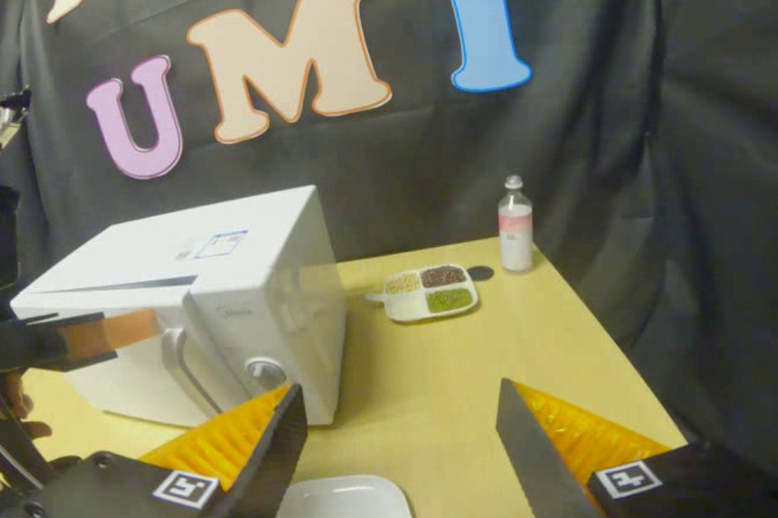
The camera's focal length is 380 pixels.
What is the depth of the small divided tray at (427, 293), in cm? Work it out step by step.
Physical span ≈ 16.3 cm
Edges: (379, 301), (472, 285)
Span in pixels = √((472 - 379)² + (301 - 285)²) = 94 px
Distance = focal length · physical span / span in pixels = 380 · 16.3 / 94 = 65.9 cm
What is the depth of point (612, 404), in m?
0.342
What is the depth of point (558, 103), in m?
0.656
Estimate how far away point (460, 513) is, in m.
0.262
